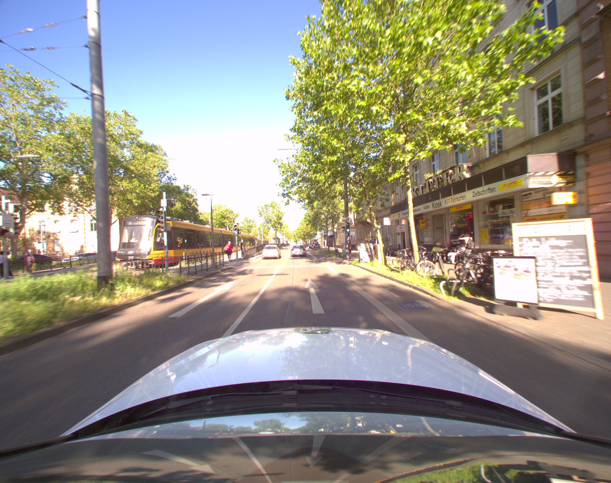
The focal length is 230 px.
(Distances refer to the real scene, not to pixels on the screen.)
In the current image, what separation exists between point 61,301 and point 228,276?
6.33 metres

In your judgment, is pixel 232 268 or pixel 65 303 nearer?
pixel 65 303

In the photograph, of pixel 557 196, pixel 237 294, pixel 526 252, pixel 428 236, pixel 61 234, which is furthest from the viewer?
pixel 61 234

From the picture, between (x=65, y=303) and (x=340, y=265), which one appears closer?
(x=65, y=303)

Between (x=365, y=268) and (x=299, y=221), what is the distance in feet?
214

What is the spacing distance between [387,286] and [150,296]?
7210mm

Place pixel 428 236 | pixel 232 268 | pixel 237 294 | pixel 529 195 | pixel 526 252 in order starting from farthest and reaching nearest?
pixel 428 236, pixel 232 268, pixel 529 195, pixel 237 294, pixel 526 252

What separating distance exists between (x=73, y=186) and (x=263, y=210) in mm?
27250

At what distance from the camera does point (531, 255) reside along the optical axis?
4.93 metres

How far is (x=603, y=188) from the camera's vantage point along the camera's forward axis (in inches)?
290

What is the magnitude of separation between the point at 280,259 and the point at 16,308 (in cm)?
1894

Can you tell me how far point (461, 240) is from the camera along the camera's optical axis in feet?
46.1

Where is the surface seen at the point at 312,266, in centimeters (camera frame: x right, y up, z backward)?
(17, -171, -1528)

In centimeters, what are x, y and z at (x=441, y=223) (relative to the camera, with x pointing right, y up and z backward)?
(977, 120, -1690)

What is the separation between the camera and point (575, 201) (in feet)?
26.9

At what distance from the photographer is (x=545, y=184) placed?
813 centimetres

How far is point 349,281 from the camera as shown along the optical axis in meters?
8.85

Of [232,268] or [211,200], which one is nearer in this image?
[211,200]

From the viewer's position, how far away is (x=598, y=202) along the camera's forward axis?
752cm

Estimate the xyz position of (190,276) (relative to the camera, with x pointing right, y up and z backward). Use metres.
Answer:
(-4.95, -1.49, -9.46)

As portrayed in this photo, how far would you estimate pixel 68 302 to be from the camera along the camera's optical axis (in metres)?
4.70

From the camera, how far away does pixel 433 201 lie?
1361cm

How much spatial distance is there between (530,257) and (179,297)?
347 inches
